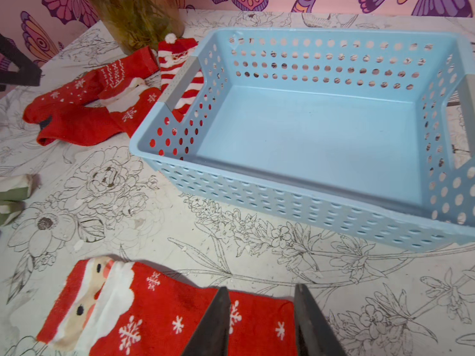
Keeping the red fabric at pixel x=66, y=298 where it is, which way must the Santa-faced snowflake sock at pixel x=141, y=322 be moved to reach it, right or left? left
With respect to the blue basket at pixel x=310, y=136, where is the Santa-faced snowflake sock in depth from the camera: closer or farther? closer
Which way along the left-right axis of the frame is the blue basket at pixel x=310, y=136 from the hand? right
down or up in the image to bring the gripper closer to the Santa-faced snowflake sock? down
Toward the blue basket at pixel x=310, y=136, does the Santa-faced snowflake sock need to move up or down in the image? up
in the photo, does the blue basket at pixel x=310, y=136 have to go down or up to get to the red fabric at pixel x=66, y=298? down
